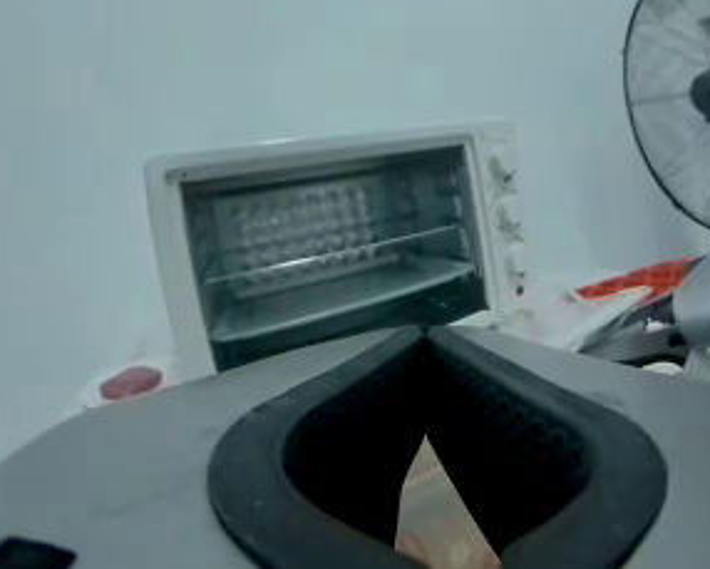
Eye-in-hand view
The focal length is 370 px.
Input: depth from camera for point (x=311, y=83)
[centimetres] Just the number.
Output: 69.6
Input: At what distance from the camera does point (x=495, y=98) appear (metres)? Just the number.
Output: 0.862
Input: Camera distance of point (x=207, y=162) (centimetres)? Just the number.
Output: 32.2
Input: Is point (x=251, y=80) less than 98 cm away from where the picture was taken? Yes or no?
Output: Yes.
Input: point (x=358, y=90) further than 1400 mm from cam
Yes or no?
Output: No.
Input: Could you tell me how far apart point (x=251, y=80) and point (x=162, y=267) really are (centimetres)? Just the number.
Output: 48.9
